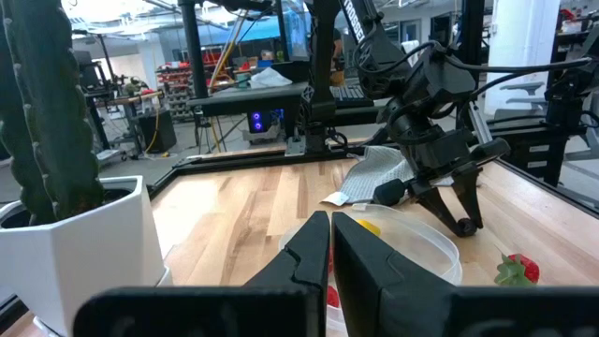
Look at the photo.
Pixel [531, 273] has a depth from the camera of 31 centimeters.
In this image, the depth of pixel [440, 238] is roughly 39 centimeters.
The nearer to the camera, of pixel [409, 295] and pixel [498, 58], is pixel [409, 295].
Pixel [366, 125] sits 106 centimeters from the camera.
The distance from the camera to pixel [331, 242] is 9 centimeters.
The estimated distance from pixel [366, 125] to pixel [498, 58] is 293 centimeters.
Pixel [59, 43] lies at roughly 26 centimeters from the camera.
